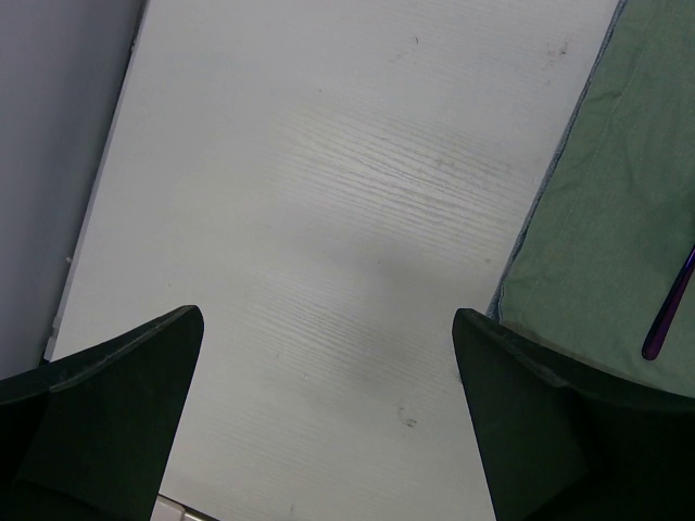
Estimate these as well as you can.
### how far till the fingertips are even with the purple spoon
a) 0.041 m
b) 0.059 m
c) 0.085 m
b

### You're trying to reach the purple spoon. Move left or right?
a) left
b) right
b

